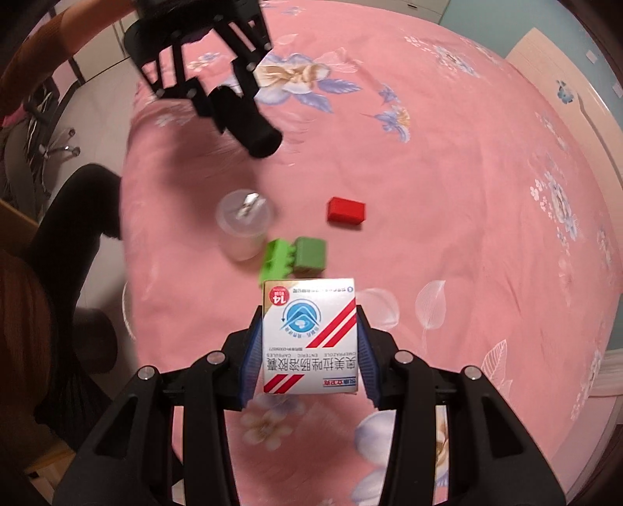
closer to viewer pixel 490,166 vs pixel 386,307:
Pixel 386,307.
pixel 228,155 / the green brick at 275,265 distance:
15.9 cm.
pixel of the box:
310,337
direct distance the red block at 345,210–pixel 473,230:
19.9 cm.
